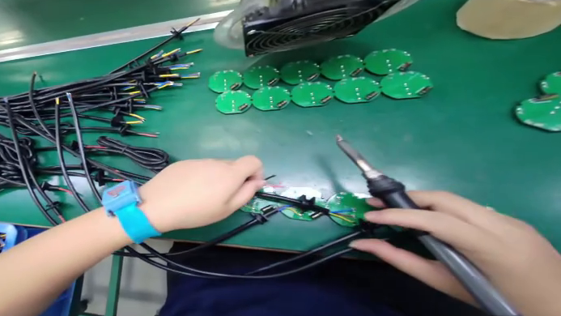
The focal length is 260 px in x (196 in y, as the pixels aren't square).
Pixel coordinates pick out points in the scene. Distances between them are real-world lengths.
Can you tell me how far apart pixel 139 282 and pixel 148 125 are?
1.01 metres

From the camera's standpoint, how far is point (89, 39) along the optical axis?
0.36m

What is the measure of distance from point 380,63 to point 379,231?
24.2cm

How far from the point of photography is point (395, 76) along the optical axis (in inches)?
13.86

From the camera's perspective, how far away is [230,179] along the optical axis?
0.680ft

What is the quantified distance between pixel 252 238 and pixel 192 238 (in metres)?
0.07

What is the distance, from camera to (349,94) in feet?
1.11

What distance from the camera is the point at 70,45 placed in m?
0.35

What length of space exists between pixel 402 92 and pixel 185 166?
0.859 ft

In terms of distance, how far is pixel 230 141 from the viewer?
311mm

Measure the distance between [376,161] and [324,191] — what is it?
6.5 cm

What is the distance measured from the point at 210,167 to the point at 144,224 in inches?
3.07

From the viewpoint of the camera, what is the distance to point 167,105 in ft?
1.05

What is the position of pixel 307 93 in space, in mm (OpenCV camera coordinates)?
(28, -100, 337)

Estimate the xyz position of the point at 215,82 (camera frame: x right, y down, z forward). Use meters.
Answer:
(-0.081, -0.134, 0.335)

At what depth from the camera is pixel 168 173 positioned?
196 mm

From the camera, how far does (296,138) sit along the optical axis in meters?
0.32

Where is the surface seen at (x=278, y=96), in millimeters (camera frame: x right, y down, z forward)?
(-3, -99, 335)
